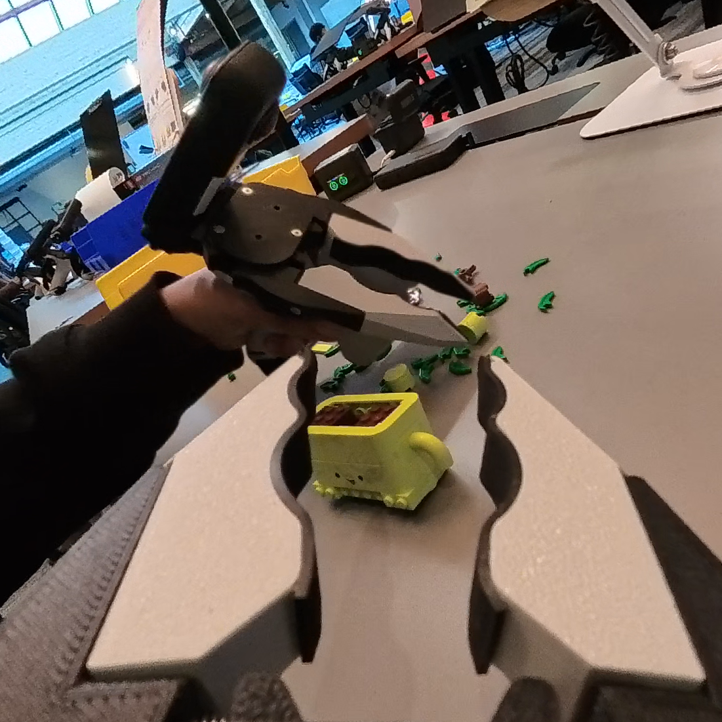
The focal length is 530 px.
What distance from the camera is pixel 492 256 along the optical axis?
1.349 ft

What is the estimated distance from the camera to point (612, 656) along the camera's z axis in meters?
0.06

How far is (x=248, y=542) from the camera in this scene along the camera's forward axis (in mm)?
77

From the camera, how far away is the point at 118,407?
356 millimetres

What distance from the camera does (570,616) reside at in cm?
6.3

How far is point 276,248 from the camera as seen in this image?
30.2 cm

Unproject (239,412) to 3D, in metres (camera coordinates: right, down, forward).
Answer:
(-0.024, 0.011, 0.109)

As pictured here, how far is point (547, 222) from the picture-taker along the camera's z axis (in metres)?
0.41

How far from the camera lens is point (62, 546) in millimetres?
410

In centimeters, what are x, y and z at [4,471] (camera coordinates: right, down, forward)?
(-22.3, 7.2, 34.6)

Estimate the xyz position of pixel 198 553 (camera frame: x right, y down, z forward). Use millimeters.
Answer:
(-23, 28, 76)

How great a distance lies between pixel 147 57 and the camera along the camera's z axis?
154.9cm
